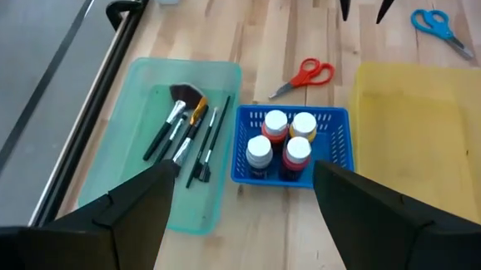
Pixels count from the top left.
the blue basket located at (x=331, y=144) left/right of gripper = right
the white cap located at (x=298, y=145)/the red scissors located at (x=302, y=80) closer to jaws = white cap
the green tray located at (x=145, y=103) left-right relation to gripper = left
